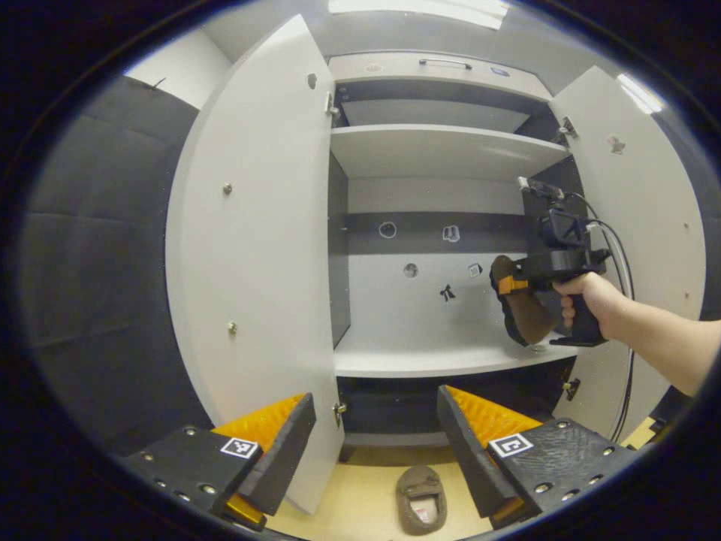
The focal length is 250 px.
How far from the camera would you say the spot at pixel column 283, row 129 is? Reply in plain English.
The distance between the lens and the spot at pixel column 283, row 129 is 0.193 m.

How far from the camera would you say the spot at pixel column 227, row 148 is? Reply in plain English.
The distance between the lens and the spot at pixel column 227, row 148 is 0.122 m.

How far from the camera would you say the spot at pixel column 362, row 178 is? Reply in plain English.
The distance between the lens and the spot at pixel column 362, row 178 is 0.583 m.

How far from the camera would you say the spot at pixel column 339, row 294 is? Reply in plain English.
The distance between the lens and the spot at pixel column 339, row 294 is 0.493 m.

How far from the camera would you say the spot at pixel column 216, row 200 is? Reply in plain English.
The distance between the lens and the spot at pixel column 216, row 200 is 0.123 m.

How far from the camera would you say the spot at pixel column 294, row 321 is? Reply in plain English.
The distance between the lens and the spot at pixel column 294, row 321 is 0.236 m.

